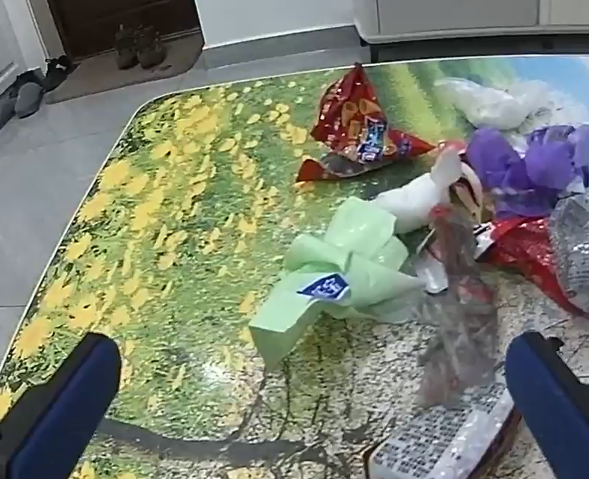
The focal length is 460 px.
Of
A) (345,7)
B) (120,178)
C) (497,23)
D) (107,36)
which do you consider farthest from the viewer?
(107,36)

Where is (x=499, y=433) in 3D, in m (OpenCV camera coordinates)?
(0.075, 0.074, 0.148)

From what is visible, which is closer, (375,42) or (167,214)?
(167,214)

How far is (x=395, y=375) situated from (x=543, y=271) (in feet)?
0.31

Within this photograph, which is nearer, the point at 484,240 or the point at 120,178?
the point at 484,240

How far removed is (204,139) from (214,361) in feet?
0.76

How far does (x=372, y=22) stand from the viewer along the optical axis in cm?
134.3

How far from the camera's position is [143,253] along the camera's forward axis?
306mm

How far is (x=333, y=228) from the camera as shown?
0.828 feet

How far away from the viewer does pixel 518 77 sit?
0.40m

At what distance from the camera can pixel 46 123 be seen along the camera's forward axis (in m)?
1.68

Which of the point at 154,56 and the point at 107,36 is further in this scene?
the point at 107,36

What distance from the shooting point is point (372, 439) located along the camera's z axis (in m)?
0.19

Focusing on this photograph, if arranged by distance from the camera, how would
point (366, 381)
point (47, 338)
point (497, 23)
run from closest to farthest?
point (366, 381), point (47, 338), point (497, 23)

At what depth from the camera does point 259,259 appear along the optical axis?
28.4 cm

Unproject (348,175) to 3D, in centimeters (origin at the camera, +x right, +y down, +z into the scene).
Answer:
(3.8, -4.4, 31.9)

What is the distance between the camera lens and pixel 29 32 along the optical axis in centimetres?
193.1

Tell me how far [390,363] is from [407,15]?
1379 mm

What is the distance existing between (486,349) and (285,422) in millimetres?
98

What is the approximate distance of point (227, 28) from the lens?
164.8 cm

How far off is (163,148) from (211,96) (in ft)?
0.32

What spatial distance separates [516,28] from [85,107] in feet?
5.56

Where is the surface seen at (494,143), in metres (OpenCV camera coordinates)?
(0.114, -0.053, 0.241)
